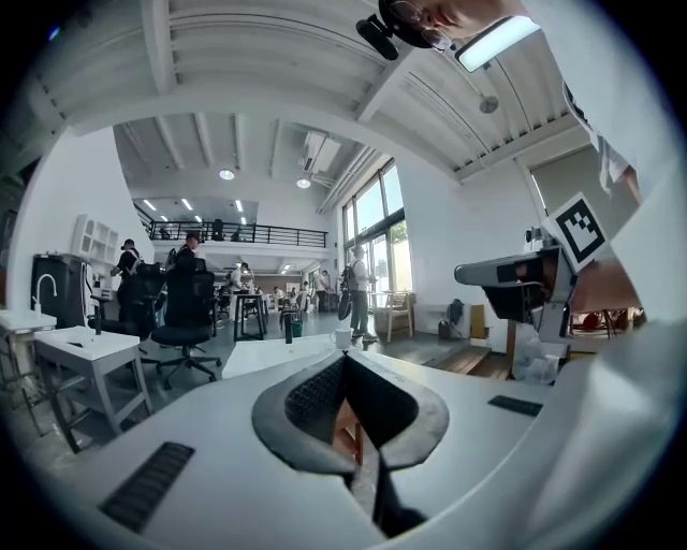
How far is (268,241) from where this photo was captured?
21.834 ft

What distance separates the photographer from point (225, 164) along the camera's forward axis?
556.7 centimetres

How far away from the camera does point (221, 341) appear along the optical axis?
2244 millimetres

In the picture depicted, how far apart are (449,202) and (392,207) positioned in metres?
2.037

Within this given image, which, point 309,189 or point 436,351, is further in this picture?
point 309,189

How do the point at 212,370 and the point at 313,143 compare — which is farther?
the point at 313,143

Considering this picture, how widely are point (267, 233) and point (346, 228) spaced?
11.304ft

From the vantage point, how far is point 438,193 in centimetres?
271.2

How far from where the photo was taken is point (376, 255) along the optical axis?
5.027 metres

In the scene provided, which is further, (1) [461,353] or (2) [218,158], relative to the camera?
(2) [218,158]

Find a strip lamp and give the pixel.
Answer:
[495,42]

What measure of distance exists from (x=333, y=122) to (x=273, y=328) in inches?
148.56

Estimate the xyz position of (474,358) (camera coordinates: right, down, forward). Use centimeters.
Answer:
(167.0, 107.7, 157.3)

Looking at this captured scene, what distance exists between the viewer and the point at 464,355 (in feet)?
5.700

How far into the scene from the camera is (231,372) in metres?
0.502

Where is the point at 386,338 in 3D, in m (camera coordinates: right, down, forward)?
(0.759, 1.126, 2.606)

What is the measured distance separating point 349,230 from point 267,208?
388.3 centimetres

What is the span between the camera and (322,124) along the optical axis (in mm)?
1297
